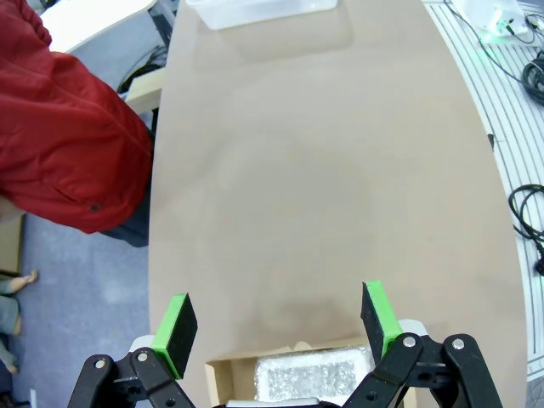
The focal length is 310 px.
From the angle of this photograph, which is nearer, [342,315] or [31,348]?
[342,315]

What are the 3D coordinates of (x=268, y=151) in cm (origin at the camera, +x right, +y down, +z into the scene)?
(-1.1, -9.4, 50.0)

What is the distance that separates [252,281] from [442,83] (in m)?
0.48

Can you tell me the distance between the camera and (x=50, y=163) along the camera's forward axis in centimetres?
44.0

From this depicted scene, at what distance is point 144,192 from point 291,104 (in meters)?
0.40

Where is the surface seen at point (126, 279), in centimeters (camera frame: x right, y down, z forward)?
(-82.2, 38.8, 154.2)

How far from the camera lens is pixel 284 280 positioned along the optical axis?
43.8 cm

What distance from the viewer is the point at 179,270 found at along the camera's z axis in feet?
1.56

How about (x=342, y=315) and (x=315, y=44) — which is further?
(x=315, y=44)

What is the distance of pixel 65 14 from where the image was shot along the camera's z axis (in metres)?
0.89

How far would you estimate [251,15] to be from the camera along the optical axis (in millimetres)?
568

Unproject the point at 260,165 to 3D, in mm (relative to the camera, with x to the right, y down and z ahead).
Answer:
(-23, -71, 496)

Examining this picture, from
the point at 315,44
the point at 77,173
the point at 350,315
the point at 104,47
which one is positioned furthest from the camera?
the point at 104,47

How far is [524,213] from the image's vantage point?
0.50 meters

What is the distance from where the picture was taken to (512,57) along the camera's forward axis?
0.59 m

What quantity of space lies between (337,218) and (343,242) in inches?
1.44

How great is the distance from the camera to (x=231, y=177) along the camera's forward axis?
0.50 metres

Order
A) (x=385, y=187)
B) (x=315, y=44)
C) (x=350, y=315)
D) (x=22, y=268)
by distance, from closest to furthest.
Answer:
(x=350, y=315), (x=385, y=187), (x=315, y=44), (x=22, y=268)

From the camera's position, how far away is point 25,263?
68.74 inches

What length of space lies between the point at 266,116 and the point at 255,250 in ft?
0.75

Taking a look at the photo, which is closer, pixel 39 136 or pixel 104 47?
pixel 39 136

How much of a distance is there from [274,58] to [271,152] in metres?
0.21

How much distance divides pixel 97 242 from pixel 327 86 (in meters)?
1.68
